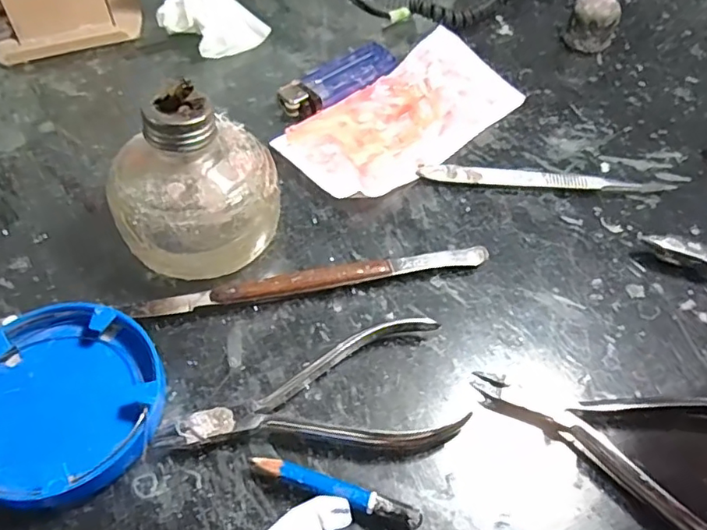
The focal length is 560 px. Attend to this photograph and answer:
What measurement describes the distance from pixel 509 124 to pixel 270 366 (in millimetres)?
204

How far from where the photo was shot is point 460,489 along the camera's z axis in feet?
0.713

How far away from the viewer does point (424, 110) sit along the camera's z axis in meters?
0.335

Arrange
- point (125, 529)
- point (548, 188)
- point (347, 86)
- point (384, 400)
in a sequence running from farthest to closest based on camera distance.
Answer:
point (347, 86)
point (548, 188)
point (384, 400)
point (125, 529)

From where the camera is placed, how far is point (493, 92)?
0.345 metres

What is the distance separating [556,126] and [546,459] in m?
0.202

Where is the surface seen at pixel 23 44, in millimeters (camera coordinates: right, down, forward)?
(-211, -141, 358)

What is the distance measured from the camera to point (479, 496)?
0.216 meters

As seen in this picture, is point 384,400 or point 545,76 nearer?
point 384,400

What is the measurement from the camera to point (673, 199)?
30.4cm

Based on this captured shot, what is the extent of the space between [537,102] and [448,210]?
0.361 ft

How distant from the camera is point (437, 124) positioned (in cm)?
33.0

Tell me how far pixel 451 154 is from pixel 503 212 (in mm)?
47

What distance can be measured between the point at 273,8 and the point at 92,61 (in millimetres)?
129

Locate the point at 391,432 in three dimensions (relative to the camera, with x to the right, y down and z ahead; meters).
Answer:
(0.016, 0.068, 0.228)

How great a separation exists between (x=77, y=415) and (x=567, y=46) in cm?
36.7

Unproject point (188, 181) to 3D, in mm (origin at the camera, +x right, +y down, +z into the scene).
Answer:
(-69, -35, 235)

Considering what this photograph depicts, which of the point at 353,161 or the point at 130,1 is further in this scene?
the point at 130,1

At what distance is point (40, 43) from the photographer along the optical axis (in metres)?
0.360

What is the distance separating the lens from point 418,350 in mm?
250

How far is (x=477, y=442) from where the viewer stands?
22.8 centimetres

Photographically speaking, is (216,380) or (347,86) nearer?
(216,380)

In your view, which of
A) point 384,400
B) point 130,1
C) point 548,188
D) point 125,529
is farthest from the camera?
point 130,1
